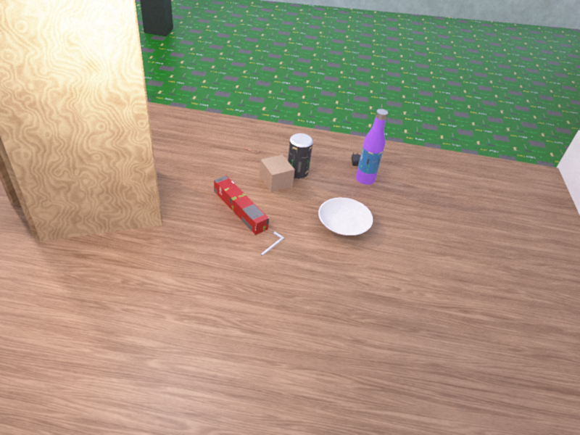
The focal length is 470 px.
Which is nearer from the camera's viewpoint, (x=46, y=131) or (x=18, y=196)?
(x=46, y=131)

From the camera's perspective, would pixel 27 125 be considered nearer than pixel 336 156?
Yes

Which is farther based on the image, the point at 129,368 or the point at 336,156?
the point at 336,156

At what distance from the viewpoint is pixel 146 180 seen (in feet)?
3.661

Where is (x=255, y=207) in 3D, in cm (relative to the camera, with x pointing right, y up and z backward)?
(-9.0, 2.6, -124.1)

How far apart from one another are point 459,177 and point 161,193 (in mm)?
909

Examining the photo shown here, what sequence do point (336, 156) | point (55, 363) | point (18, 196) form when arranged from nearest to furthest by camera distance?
point (55, 363)
point (18, 196)
point (336, 156)

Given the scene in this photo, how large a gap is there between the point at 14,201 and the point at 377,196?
980 millimetres

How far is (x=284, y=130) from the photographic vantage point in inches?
63.05

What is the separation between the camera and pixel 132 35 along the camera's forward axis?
0.884 meters

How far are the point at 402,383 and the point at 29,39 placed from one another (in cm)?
95.5

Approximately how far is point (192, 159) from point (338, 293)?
632 millimetres

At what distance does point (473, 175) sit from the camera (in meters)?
1.512

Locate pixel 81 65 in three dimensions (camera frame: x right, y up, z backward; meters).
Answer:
(-0.393, 0.286, -0.895)

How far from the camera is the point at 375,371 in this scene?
974mm

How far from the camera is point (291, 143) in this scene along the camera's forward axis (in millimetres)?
1343

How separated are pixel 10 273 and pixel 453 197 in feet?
3.891

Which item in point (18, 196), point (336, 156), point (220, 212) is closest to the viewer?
point (18, 196)

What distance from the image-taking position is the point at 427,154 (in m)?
1.575

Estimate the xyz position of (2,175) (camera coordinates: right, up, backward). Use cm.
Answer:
(-70.4, 10.2, -116.3)

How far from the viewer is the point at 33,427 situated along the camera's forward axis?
0.834 m

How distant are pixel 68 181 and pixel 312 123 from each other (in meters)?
2.012

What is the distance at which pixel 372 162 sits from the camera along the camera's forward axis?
1368 millimetres
